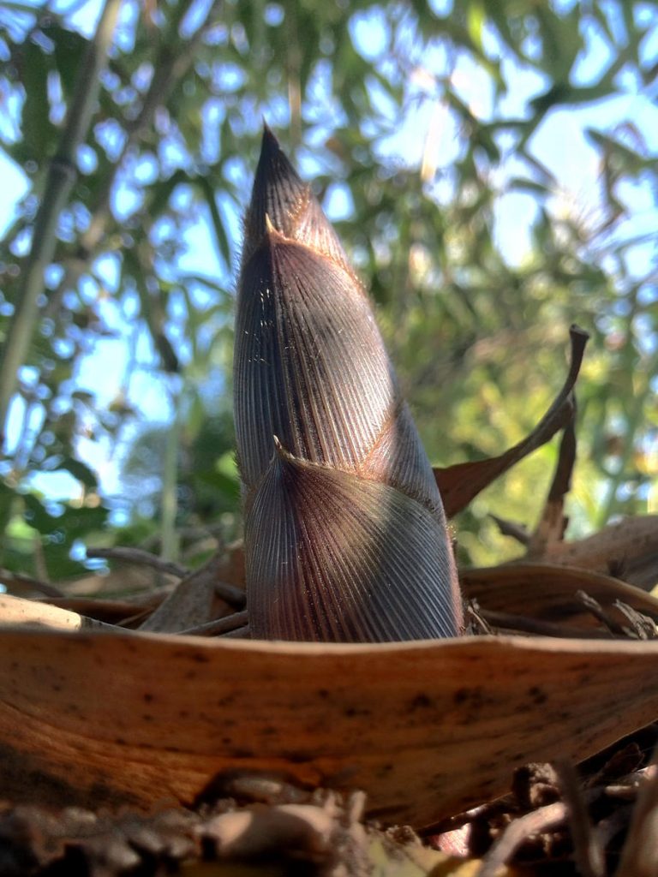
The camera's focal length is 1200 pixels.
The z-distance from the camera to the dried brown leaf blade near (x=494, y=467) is 14.7 inches.
